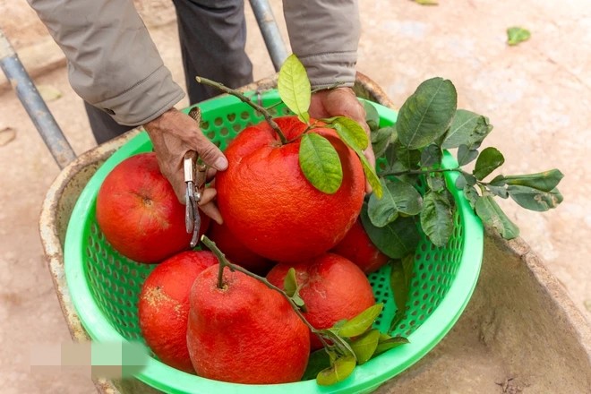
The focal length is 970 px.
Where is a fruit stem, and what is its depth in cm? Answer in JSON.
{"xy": [259, 278], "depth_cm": 113.1}
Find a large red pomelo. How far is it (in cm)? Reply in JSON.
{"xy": [286, 193], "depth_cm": 118.7}
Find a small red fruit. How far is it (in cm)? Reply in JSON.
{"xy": [171, 306], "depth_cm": 125.9}
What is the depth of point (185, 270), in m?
1.287
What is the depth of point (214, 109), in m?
1.526
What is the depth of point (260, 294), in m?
1.155
